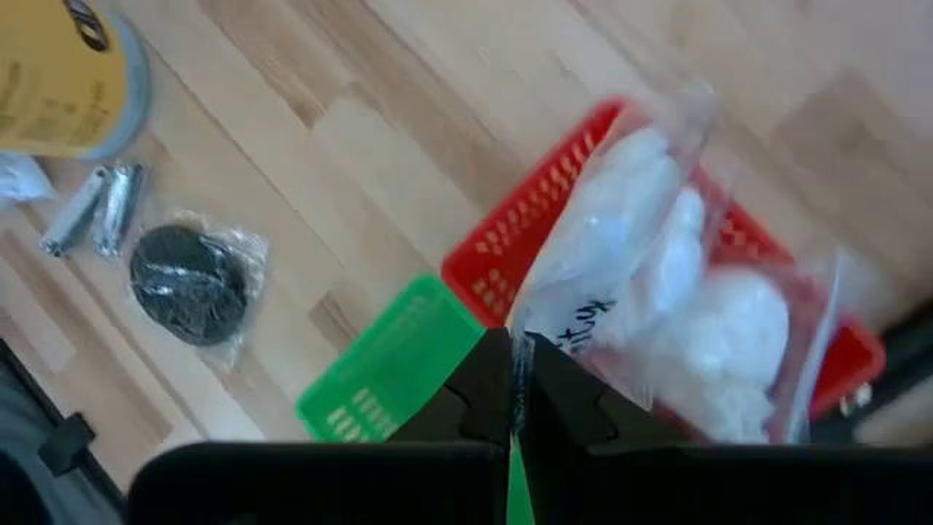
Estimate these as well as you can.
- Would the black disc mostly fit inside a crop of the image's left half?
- Yes
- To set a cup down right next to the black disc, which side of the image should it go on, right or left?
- Left
